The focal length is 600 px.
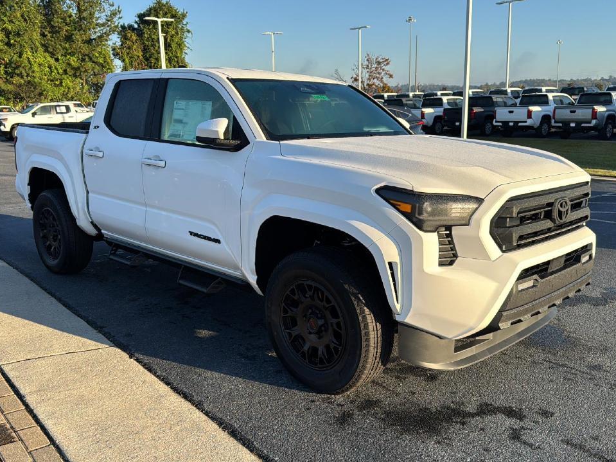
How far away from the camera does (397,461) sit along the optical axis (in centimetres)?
292

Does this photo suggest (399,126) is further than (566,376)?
Yes

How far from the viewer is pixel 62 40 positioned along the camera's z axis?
52893mm

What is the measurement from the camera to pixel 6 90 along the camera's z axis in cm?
4658

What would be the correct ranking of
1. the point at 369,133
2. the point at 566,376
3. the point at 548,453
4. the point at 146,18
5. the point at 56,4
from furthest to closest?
the point at 56,4
the point at 146,18
the point at 369,133
the point at 566,376
the point at 548,453

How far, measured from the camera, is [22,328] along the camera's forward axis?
4592mm

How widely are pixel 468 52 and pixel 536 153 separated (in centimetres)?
1554

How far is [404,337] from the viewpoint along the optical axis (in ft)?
10.6

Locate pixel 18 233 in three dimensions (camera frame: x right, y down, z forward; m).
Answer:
(-3.91, 0.03, 8.07)

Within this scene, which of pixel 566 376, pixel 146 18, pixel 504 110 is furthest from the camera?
pixel 146 18

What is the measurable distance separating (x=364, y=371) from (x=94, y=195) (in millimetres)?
3114

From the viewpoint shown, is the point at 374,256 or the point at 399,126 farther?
the point at 399,126

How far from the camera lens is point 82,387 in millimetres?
3645

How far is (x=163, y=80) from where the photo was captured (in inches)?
188

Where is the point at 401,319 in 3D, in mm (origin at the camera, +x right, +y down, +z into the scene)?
(483, 457, 3105)

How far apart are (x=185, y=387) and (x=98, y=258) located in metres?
3.58

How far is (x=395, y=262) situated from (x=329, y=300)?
22.1 inches

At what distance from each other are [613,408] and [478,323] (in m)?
1.09

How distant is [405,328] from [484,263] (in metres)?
0.55

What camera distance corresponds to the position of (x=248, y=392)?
143 inches

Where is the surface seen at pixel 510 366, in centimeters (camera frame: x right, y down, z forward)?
(134, 90, 397)

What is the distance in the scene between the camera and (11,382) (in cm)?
370

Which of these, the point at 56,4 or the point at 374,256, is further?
the point at 56,4
